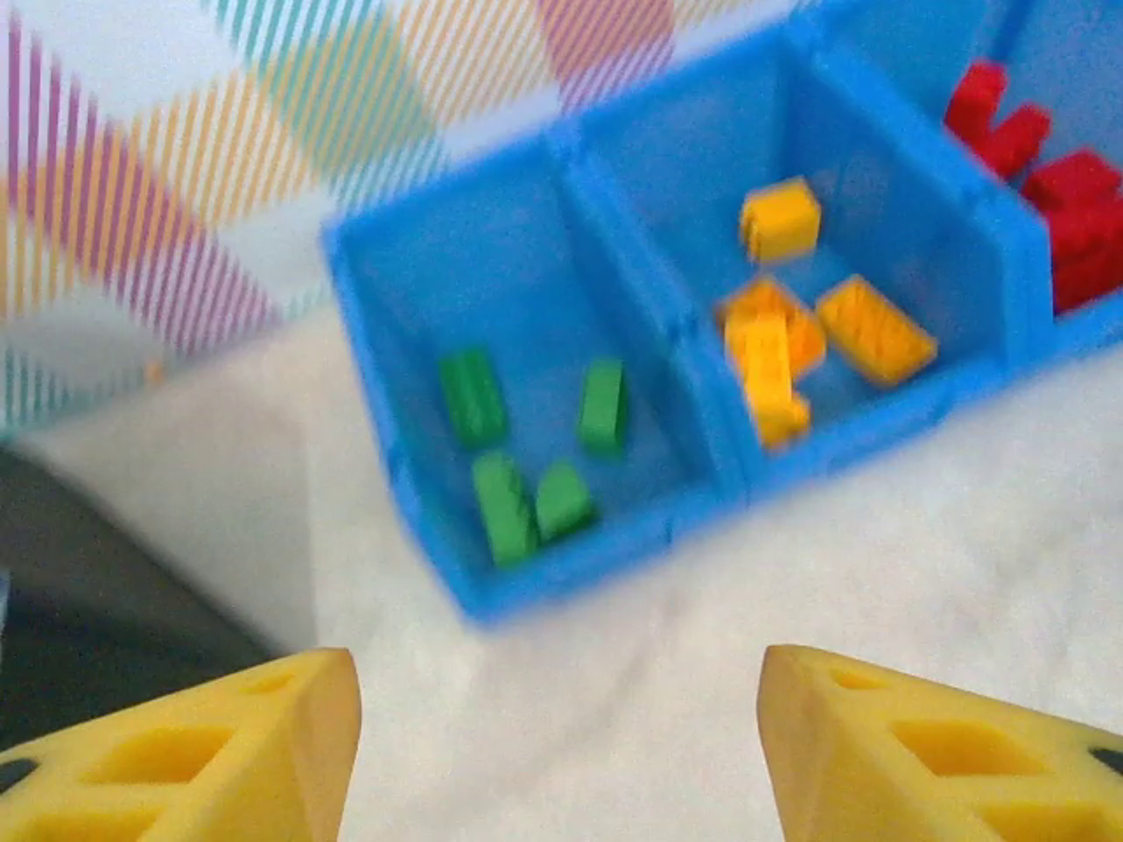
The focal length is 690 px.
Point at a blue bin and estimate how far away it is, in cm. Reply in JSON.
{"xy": [1058, 48], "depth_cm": 40.6}
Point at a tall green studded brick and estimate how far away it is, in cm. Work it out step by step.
Pixel: (602, 425)
Edge pixels: (603, 360), (603, 455)
Apparent size = 455 - 360 = 95 px
True size ≈ 5.6 cm
Distance from the camera = focal length × true size / apparent size = 690 × 5.6 / 95 = 40.7 cm
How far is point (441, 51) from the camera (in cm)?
43.0
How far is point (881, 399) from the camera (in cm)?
39.4
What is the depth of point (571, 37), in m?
0.449
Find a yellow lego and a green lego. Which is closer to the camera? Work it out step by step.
Yellow lego: at (886, 346), depth ≈ 38.9 cm
Green lego: at (474, 395), depth ≈ 43.3 cm
Depths: 38.9 < 43.3
Closer to the camera: yellow lego
